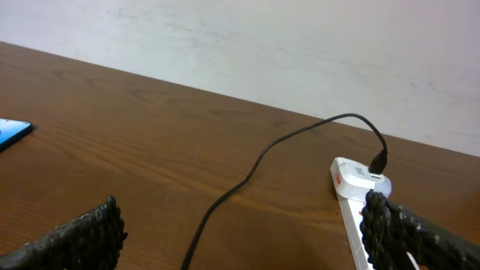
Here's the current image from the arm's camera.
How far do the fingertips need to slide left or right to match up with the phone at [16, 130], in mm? Left by 334 millimetres
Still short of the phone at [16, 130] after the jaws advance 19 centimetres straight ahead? Yes
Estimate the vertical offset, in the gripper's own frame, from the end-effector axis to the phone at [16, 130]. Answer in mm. Down by 74 millimetres
